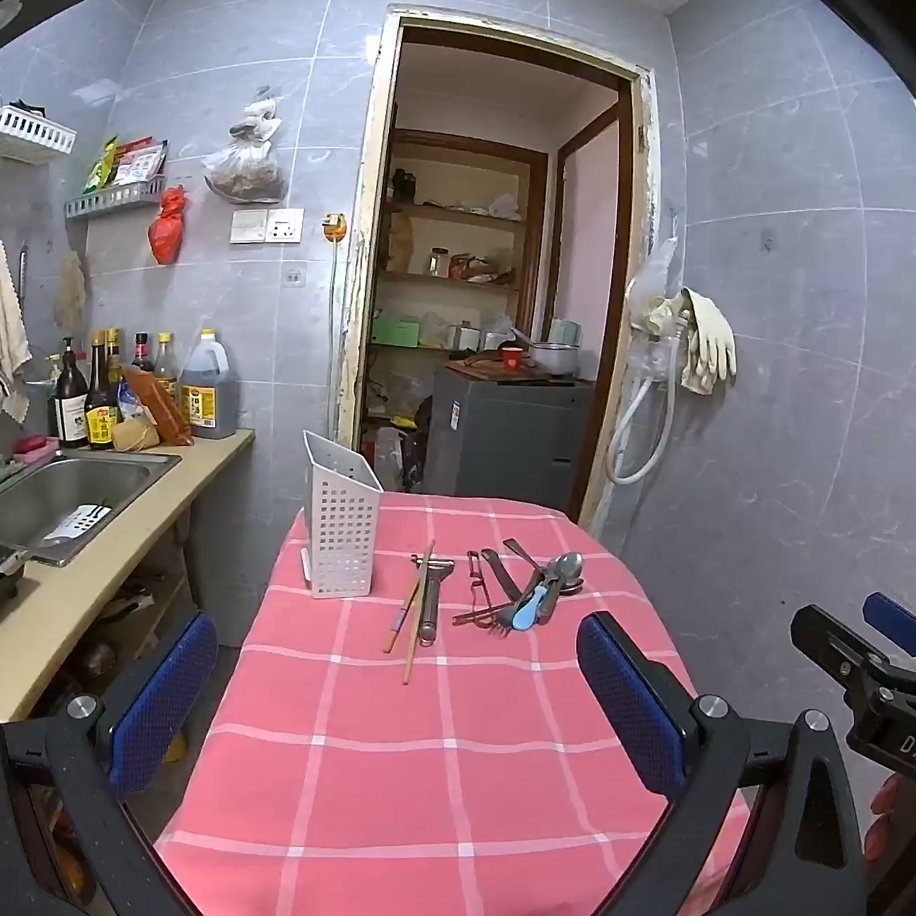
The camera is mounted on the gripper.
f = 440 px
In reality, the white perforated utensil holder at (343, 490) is 8cm wide.
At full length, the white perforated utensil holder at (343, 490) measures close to 18cm.
